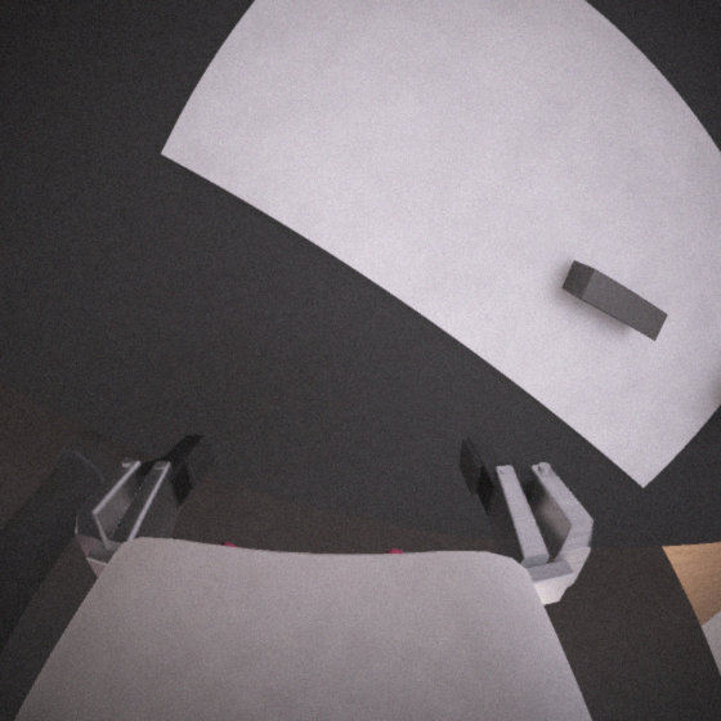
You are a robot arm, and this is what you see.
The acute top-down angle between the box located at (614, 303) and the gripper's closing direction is 18°.
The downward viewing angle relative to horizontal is 65°.
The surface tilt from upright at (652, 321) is 90°.
